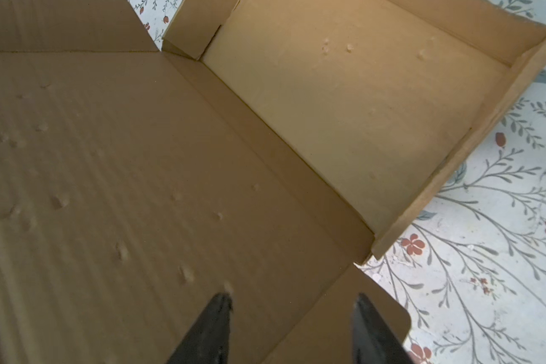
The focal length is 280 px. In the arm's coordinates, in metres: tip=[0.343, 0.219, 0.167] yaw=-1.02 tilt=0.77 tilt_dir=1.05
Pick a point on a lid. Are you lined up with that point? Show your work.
Lid: pixel (97, 172)
Where the gripper would land if it went straight down: (366, 247)
Offset right in the image ≈ -0.125 m
Offset up in the image ≈ 0.049 m
Image right, in the arm's axes = (cos(yaw), sin(yaw)) = (cos(-1.02), sin(-1.02)) = (0.523, -0.852)
Image up, in the arm's axes = (-sin(yaw), cos(yaw)) = (0.852, 0.523)
Move = offset right · image right + offset up · image up = -0.125 · (0.523, -0.852) + 0.049 · (0.852, 0.523) = (-0.024, 0.132) m
Goal = tip + move = (0.343, 0.219) + (-0.024, 0.132) = (0.319, 0.351) m
Length of the move = √((-0.024)² + 0.132²) = 0.134 m
Lined up (within 0.02 m)? 0.134 ≥ 0.02, so no
